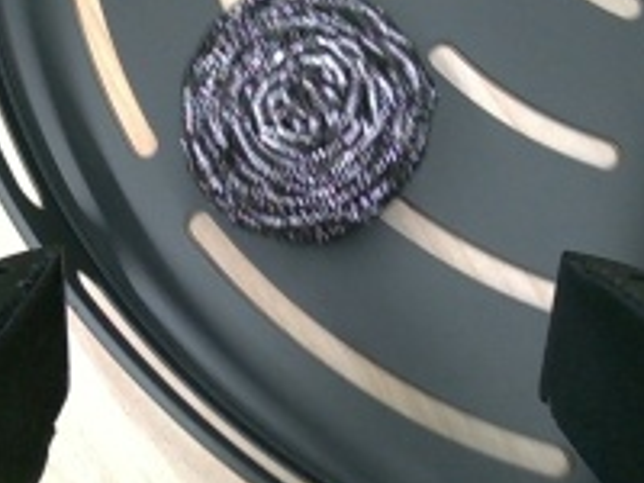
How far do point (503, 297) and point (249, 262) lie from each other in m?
0.068

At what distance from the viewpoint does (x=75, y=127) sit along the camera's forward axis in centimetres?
19.2

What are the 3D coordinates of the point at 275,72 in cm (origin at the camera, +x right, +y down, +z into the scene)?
(-1.1, -3.8, 15.7)

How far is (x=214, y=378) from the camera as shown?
18.8cm

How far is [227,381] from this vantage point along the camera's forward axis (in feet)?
0.618

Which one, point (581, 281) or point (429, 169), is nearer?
point (581, 281)

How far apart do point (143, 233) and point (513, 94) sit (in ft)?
0.354

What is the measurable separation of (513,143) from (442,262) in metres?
0.037

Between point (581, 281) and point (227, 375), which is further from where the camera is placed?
point (227, 375)

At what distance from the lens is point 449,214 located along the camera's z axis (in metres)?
0.194

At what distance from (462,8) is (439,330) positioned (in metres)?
0.088

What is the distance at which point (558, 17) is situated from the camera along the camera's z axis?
19.8 centimetres

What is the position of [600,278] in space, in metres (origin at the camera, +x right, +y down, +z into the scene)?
(0.034, 0.005, 0.092)

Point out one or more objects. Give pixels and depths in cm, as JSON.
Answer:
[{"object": "scourer", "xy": [304, 114], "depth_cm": 15.5}, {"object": "tray", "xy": [590, 78], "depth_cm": 19.7}]

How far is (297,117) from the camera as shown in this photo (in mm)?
155

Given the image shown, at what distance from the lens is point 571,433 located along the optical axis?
0.097 metres

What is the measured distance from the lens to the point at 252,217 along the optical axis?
16.2cm
